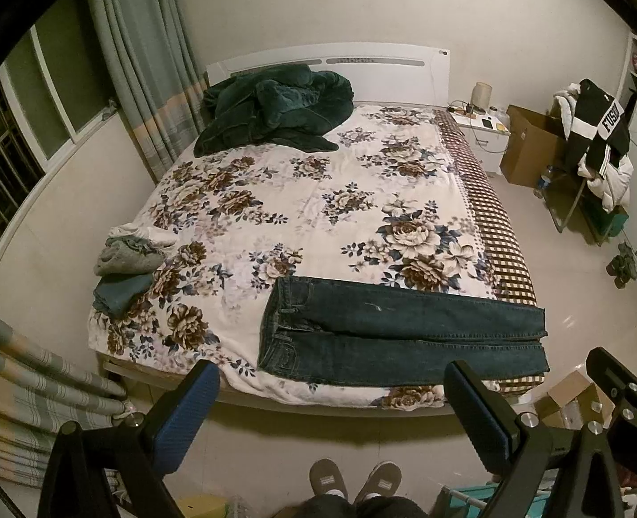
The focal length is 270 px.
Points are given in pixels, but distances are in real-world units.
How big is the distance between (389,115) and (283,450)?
2056 mm

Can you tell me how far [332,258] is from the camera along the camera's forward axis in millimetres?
941

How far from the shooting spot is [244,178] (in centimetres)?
129.6

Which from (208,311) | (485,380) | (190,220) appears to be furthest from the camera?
(190,220)

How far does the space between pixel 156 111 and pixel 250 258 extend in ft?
4.622

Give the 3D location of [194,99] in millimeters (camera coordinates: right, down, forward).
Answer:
(-1033, -1339, 1806)

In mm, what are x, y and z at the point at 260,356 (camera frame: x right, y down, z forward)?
(-179, 294, 776)

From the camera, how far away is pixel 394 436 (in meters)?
0.955

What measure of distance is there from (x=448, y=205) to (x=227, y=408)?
4.393ft

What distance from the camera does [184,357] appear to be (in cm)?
78.5

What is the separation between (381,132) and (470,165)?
560 mm

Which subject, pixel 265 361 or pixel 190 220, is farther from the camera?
pixel 190 220

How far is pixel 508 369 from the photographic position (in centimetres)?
64.0

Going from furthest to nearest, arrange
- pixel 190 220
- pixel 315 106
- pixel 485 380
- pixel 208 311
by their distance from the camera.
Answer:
1. pixel 315 106
2. pixel 190 220
3. pixel 208 311
4. pixel 485 380

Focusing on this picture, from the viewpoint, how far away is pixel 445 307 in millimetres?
772

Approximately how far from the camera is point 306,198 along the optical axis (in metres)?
1.146

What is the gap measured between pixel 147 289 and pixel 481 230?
1.373 metres

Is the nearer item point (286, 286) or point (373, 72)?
point (286, 286)

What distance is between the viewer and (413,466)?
0.858 m

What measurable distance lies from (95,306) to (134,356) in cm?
38.9

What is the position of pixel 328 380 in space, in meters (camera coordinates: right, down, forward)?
(0.028, 0.342, 0.712)

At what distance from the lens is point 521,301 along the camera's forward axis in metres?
0.736

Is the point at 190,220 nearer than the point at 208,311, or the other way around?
the point at 208,311
